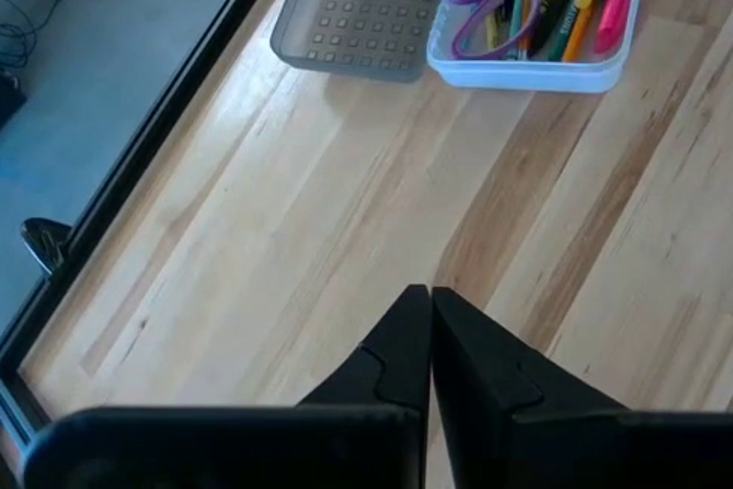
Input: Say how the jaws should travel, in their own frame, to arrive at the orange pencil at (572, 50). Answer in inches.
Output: Right: 4.4 in, then up: 2.2 in, then forward: 10.1 in.
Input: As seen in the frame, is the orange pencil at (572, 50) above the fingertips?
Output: Yes.
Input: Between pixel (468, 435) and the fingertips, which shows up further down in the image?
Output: Pixel (468, 435).
